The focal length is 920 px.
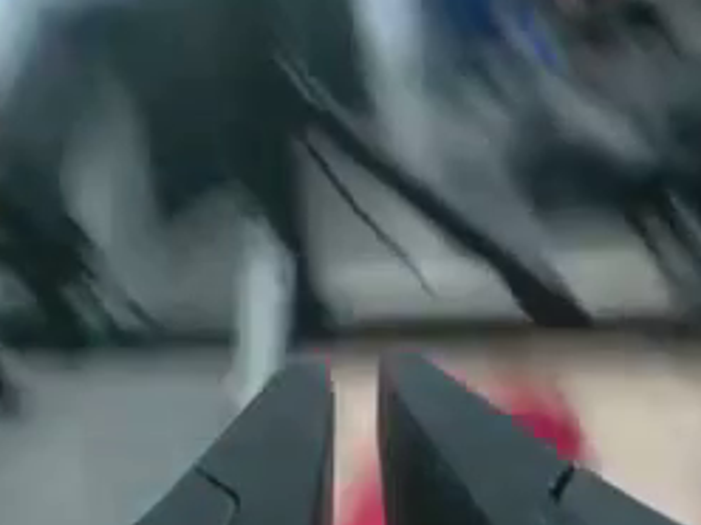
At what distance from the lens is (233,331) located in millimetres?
851

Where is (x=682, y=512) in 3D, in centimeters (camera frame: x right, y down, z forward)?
(18.3, 13.8, 53.3)

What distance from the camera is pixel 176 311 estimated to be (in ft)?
3.061

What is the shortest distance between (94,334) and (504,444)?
0.901 m

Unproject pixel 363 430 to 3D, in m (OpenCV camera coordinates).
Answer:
(0.007, 0.121, 0.671)

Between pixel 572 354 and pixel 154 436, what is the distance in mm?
335

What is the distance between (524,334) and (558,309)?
0.034 meters

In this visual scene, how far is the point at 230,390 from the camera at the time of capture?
0.776m

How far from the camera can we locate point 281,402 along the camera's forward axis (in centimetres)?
9.0

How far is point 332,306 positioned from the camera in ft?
2.552

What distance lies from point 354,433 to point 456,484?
0.597 m

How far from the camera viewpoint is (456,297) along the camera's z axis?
794 millimetres

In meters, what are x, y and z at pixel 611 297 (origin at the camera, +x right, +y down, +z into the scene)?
(0.223, 0.030, 0.818)

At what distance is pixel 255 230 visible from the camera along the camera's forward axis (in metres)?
0.745

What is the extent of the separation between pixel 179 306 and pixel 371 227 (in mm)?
271

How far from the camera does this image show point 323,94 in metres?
0.724

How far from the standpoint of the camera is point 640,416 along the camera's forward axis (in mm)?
644
